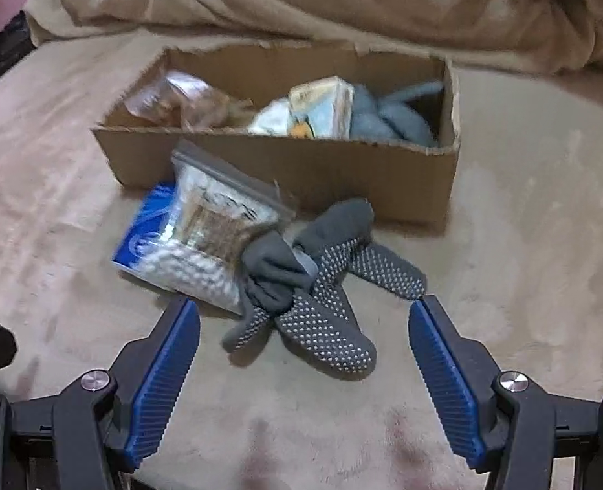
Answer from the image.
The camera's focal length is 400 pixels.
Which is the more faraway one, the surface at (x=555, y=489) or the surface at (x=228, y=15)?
the surface at (x=228, y=15)

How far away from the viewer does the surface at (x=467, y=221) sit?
about 264 mm

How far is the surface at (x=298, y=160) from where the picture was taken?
about 234 mm

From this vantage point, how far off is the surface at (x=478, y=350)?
about 90 mm

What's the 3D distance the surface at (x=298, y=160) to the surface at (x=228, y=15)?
about 339 mm

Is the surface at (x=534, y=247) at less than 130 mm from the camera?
nope

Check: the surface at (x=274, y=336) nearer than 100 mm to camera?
nope

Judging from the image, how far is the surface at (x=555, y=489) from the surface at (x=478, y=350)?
about 168 mm

